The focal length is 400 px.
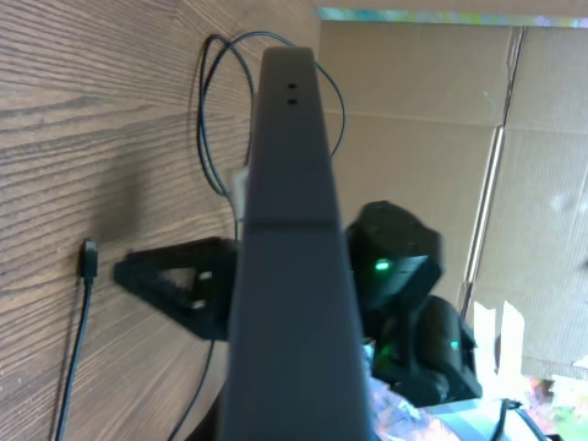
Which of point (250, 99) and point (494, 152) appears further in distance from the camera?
point (494, 152)

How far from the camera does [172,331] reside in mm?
450

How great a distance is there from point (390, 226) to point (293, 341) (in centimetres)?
24.1

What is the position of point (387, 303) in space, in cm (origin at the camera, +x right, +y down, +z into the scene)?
(6.8, 6.0, 28.9)

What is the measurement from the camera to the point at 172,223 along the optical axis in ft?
1.375

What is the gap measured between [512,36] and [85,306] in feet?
3.121

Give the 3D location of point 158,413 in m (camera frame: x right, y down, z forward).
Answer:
(-0.152, 0.217, 0.444)

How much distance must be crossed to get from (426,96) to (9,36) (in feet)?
2.799

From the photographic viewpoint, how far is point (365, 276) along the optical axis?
268 millimetres

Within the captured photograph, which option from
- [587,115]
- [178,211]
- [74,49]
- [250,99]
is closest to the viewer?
[74,49]

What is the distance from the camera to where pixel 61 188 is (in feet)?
0.894

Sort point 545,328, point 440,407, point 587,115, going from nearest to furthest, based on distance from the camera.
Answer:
1. point 440,407
2. point 587,115
3. point 545,328

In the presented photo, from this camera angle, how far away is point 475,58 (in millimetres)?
874

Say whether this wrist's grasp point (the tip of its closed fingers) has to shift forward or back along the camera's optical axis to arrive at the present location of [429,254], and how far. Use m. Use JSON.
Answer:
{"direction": "forward", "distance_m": 0.175}

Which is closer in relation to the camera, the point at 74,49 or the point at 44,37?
the point at 44,37

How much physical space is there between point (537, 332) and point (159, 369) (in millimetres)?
929

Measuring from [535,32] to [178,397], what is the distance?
963 millimetres

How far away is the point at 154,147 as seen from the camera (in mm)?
372

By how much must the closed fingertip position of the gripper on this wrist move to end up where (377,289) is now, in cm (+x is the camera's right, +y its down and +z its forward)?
(5.9, 1.4, 18.0)

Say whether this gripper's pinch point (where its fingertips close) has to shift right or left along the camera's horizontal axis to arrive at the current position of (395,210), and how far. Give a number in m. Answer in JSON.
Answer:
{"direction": "right", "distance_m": 0.078}

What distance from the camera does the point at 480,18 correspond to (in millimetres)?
845

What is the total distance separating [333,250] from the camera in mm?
61

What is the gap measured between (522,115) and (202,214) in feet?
2.494

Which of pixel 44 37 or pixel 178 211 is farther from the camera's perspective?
pixel 178 211

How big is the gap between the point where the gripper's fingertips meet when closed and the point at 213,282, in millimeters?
188

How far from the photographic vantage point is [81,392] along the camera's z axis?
1.042 ft

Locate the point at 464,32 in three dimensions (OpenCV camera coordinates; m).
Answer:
(0.375, -0.413, 0.870)
